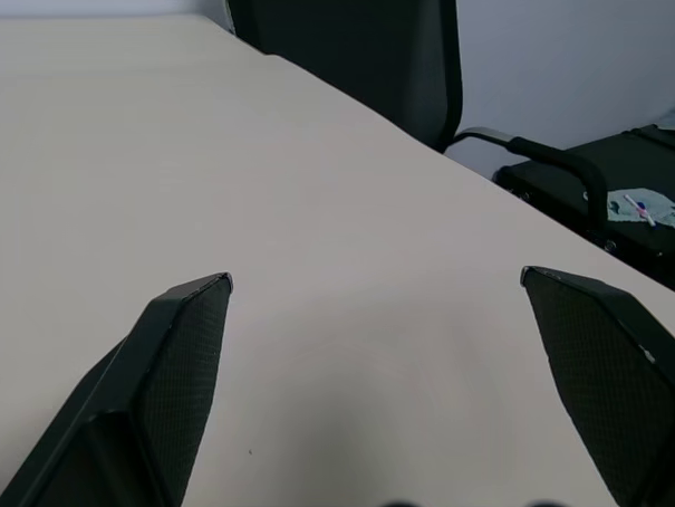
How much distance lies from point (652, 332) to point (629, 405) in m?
0.012

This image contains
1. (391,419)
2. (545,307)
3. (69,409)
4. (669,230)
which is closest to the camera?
(69,409)

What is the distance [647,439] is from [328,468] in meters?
0.084

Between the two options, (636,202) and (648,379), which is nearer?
(648,379)

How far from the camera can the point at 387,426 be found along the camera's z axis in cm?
13.9

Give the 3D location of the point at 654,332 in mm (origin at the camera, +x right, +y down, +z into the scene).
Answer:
(50, 12, 69)

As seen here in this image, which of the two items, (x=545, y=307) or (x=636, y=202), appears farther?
(x=636, y=202)

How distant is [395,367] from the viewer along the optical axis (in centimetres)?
15.4

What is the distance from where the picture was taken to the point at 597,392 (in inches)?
3.03

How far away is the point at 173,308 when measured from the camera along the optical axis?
0.248ft

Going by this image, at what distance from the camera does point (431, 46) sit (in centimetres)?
82.2

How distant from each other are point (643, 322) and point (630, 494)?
27 millimetres

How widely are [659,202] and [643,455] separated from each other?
1.046m

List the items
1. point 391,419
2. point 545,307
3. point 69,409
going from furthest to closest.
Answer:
1. point 391,419
2. point 545,307
3. point 69,409

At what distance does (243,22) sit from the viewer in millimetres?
628

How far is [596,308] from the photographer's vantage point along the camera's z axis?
77 millimetres

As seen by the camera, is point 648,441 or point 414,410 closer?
point 648,441

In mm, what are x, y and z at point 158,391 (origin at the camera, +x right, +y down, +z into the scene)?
(-26, 20, 65)

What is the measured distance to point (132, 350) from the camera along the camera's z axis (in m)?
0.067

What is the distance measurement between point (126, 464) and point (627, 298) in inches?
3.33

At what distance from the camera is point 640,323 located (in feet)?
0.233

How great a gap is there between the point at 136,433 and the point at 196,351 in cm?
2.2

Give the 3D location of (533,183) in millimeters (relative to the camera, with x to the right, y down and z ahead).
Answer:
(376, -134, 843)
